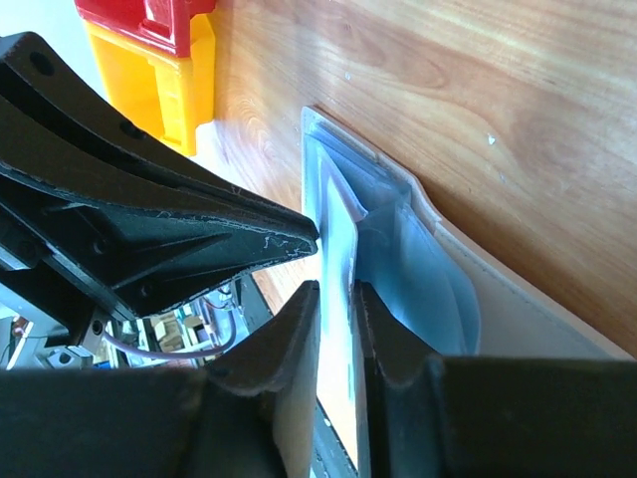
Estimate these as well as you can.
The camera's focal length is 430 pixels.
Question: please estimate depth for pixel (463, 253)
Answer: 113mm

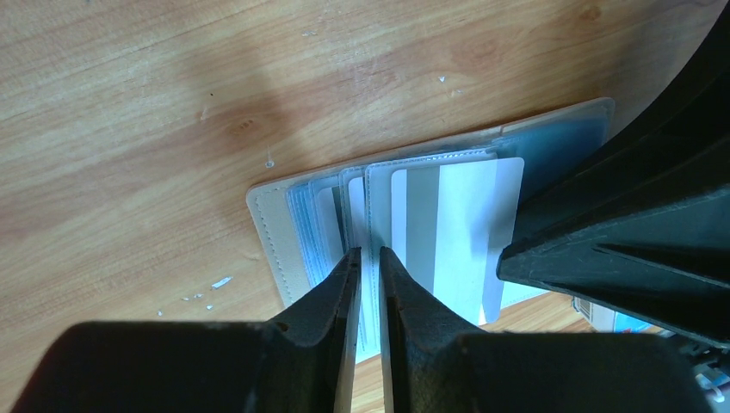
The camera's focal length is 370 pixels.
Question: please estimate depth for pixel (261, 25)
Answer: 109mm

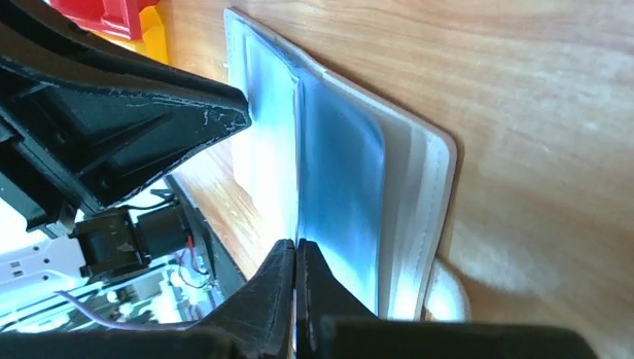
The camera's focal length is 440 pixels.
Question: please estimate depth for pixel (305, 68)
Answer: 162mm

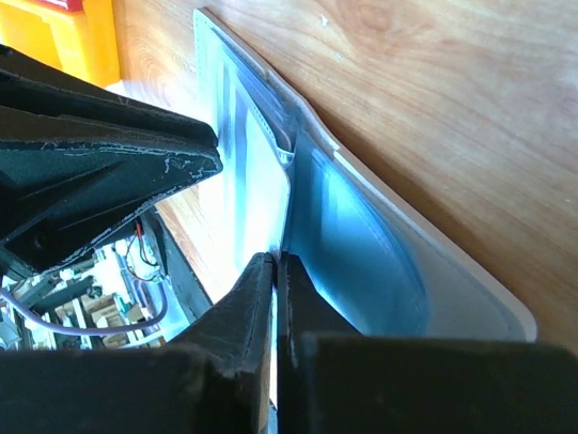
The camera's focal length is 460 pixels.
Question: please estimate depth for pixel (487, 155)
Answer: 81mm

